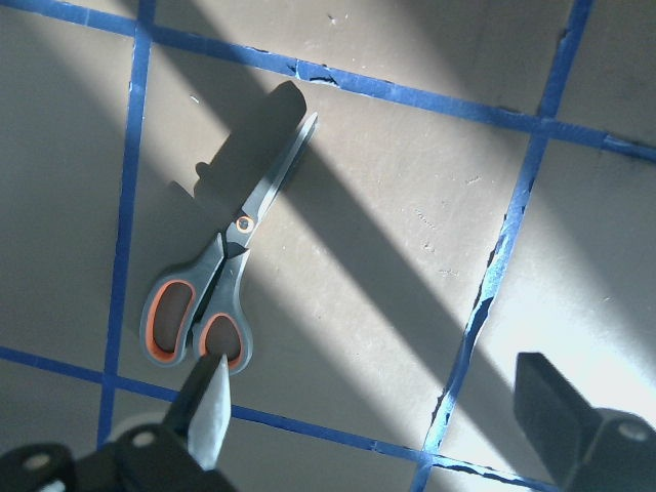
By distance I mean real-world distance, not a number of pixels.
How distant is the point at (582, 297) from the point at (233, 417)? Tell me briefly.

Approximately 0.25 m.

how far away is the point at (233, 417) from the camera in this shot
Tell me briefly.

Around 0.34 m.

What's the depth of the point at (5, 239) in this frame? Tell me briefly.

Depth: 0.32 m.

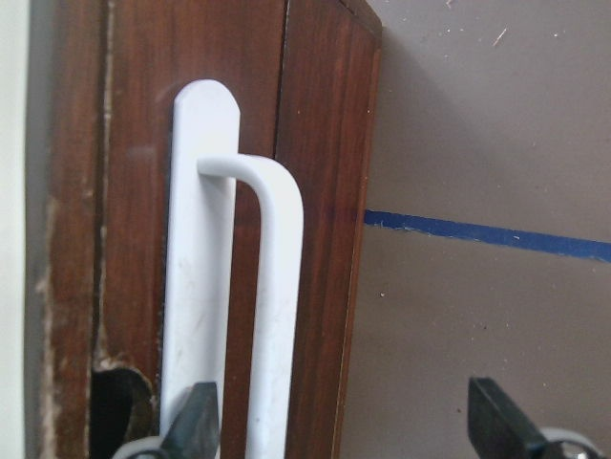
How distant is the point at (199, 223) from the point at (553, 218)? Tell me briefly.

Approximately 0.19 m.

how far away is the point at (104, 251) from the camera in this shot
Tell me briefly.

Around 0.11 m.

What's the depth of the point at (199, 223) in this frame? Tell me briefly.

Depth: 0.14 m.

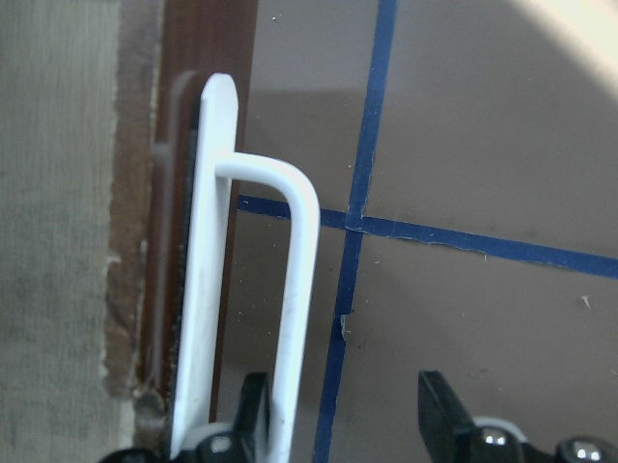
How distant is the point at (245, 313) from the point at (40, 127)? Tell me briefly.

Approximately 0.17 m.

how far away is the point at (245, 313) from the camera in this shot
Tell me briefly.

Around 0.28 m.

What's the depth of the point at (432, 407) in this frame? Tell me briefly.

Depth: 0.14 m.

